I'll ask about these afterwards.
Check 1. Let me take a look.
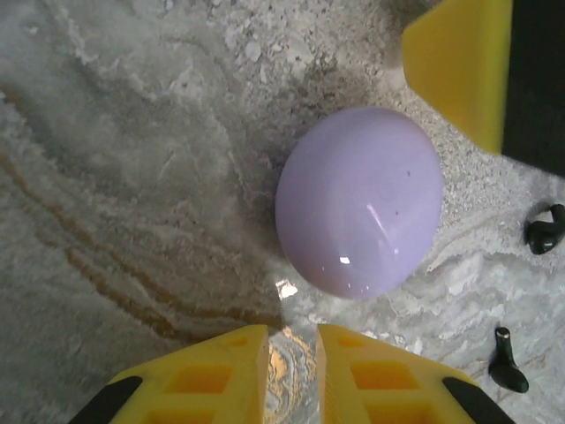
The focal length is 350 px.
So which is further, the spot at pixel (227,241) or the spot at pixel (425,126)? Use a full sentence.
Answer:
Given the spot at pixel (227,241) and the spot at pixel (425,126), the farther one from the lens is the spot at pixel (425,126).
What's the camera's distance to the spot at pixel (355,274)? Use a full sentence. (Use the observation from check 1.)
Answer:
The distance between the lens and the spot at pixel (355,274) is 3.2 inches.
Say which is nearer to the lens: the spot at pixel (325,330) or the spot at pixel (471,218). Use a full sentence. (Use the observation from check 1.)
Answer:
Of the spot at pixel (325,330) and the spot at pixel (471,218), the lower depth value goes to the spot at pixel (325,330).
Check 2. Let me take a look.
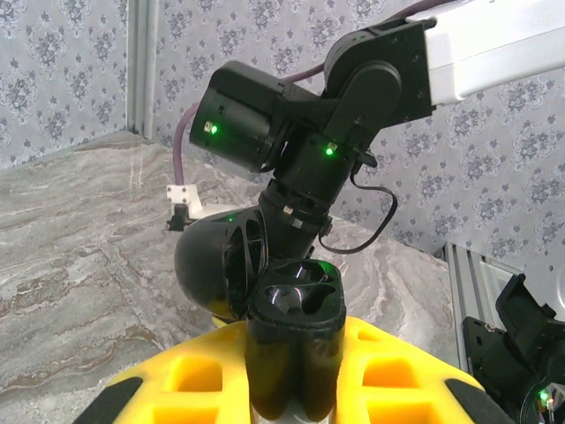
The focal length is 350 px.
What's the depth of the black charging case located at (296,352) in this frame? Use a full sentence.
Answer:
The scene depth at the black charging case located at (296,352) is 2.4 inches.
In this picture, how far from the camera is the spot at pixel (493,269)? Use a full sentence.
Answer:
The spot at pixel (493,269) is at a depth of 25.7 inches.
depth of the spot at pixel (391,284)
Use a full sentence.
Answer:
The depth of the spot at pixel (391,284) is 21.3 inches.
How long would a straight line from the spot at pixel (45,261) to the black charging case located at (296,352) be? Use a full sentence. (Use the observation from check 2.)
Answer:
The distance from the spot at pixel (45,261) to the black charging case located at (296,352) is 17.9 inches.
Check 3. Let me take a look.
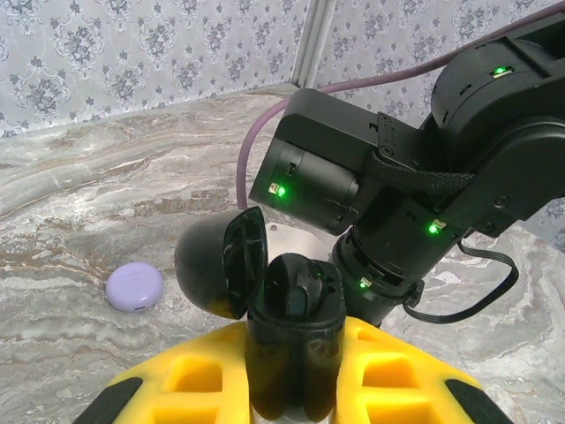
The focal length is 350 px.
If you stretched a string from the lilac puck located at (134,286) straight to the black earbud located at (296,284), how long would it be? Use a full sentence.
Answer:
The straight-line distance between the lilac puck located at (134,286) and the black earbud located at (296,284) is 11.4 inches.
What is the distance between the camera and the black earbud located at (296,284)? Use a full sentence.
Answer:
The distance between the camera and the black earbud located at (296,284) comes out to 2.7 inches.
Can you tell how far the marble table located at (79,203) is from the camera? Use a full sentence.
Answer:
The distance between the lens and the marble table located at (79,203) is 15.5 inches.
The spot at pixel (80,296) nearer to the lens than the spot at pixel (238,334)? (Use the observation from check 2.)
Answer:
No
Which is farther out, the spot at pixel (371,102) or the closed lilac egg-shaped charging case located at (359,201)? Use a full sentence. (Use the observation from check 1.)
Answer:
Comparing the spot at pixel (371,102) with the closed lilac egg-shaped charging case located at (359,201), the object at greater depth is the spot at pixel (371,102).
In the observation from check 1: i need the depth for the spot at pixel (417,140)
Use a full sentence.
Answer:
The spot at pixel (417,140) has a depth from the camera of 3.3 inches.
